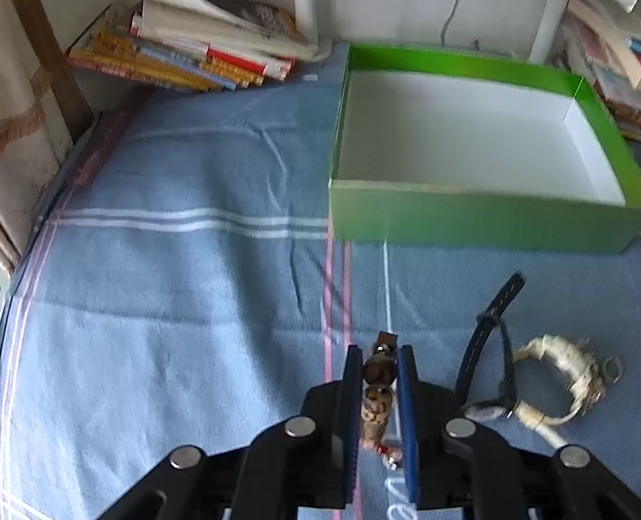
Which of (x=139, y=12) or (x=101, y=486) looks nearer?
(x=101, y=486)

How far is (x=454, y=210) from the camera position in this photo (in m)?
0.26

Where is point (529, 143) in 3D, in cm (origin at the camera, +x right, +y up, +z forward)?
(22.8, 13.3, 35.4)

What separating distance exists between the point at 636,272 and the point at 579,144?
0.556 ft

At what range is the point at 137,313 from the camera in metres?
0.29

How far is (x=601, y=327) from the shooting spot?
0.24 meters

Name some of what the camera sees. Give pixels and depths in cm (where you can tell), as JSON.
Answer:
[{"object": "brown bead bracelet", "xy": [378, 392]}, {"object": "empty green box", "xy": [486, 226], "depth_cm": 26.5}]

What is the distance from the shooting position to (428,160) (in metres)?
0.35

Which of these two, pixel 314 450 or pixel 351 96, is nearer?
pixel 314 450

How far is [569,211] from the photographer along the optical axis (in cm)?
23.4

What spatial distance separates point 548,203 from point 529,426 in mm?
164

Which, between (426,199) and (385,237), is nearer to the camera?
(426,199)

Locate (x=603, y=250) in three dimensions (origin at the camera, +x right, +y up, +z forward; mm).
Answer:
(258, 10, 272)

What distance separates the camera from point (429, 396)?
89mm

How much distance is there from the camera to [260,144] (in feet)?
1.24

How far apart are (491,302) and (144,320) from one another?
284 mm

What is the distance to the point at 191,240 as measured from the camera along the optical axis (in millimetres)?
323

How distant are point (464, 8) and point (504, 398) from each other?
0.55 meters
